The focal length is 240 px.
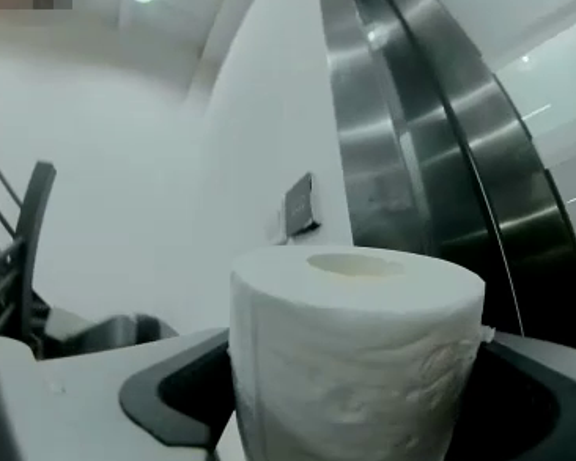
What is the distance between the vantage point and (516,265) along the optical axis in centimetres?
22.1

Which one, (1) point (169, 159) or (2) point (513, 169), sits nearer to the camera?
(2) point (513, 169)

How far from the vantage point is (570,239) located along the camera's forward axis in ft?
0.528

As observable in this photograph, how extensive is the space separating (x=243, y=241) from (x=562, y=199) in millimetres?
724

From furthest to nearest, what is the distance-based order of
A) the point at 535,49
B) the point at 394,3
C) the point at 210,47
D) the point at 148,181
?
the point at 210,47 → the point at 148,181 → the point at 394,3 → the point at 535,49

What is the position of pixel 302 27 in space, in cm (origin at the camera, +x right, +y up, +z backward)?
(1.0, 65.0, -62.8)

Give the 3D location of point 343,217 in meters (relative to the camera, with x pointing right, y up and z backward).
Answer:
(0.075, 0.017, -0.318)

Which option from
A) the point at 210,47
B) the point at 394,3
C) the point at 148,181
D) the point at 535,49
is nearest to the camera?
the point at 535,49

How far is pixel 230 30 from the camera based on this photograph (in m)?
3.483

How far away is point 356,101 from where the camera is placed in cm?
23.9

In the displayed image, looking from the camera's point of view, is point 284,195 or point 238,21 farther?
point 238,21

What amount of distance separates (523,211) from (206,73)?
5.229 metres

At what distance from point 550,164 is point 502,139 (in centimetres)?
8.1

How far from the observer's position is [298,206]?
0.409 metres

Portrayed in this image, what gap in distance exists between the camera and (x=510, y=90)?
0.234m

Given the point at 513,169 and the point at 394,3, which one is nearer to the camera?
the point at 513,169

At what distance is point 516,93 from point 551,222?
0.221 m

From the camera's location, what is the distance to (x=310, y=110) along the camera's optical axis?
0.451m

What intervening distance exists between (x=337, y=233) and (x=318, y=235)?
0.151ft

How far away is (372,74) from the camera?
218 millimetres

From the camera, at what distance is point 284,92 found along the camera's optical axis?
628 mm

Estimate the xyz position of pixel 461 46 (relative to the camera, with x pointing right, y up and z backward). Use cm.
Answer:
(30.7, 35.7, -29.5)

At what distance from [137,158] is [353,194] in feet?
12.925
